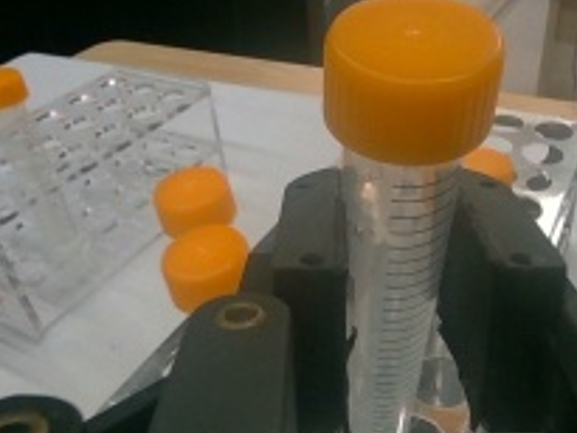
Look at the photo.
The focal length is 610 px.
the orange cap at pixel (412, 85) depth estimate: 0.066 m
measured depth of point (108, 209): 0.334 m
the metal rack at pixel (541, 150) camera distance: 0.267 m
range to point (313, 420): 0.085 m
